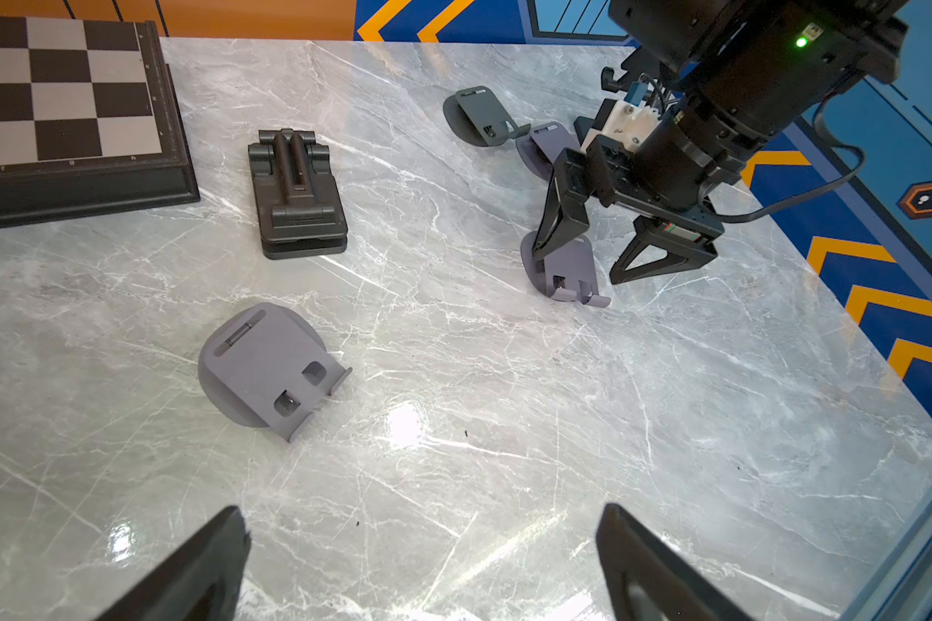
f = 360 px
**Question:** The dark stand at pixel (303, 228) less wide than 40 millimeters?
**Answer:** no

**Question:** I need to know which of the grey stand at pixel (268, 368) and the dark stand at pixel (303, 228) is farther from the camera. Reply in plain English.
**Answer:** From the camera's viewpoint, the farther of the grey stand at pixel (268, 368) and the dark stand at pixel (303, 228) is the dark stand.

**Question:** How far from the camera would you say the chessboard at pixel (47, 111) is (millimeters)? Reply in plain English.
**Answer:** In camera coordinates, the chessboard at pixel (47, 111) has a depth of 256 millimeters.

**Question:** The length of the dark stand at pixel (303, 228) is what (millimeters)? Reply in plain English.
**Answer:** In the real world, the longest dimension of the dark stand at pixel (303, 228) is about 112 millimeters.

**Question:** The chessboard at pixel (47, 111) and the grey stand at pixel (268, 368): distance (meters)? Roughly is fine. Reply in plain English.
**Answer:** The straight-line distance between the chessboard at pixel (47, 111) and the grey stand at pixel (268, 368) is 0.23 meters.

